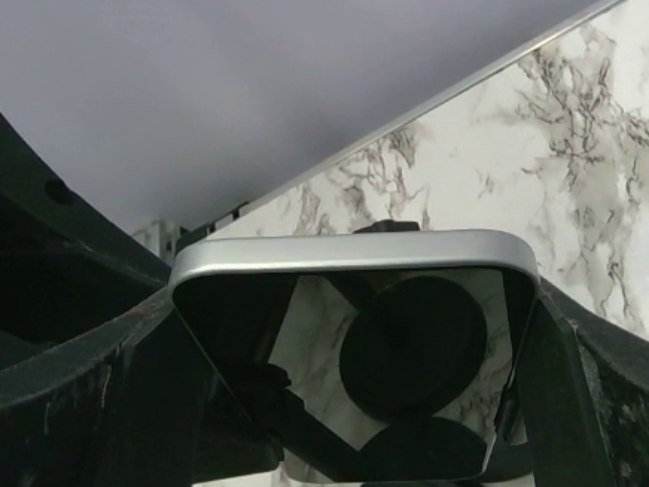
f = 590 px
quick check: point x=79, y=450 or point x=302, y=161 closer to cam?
point x=79, y=450

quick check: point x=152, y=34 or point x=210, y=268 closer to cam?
point x=210, y=268

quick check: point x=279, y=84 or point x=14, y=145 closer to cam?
point x=14, y=145

